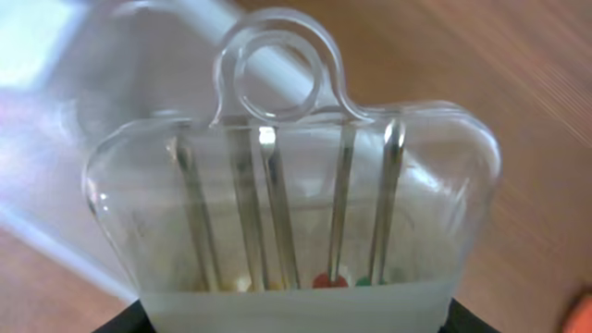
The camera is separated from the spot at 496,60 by 27.9 centimeters.
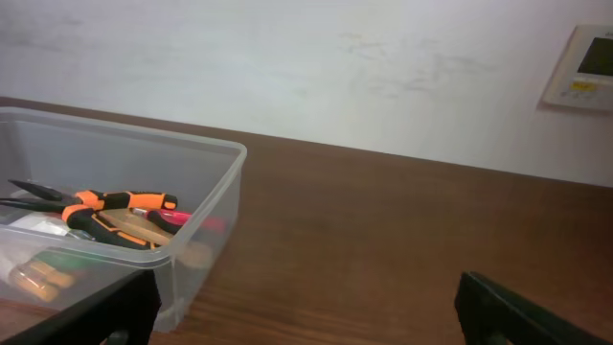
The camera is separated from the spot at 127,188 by 40.1 centimeters.
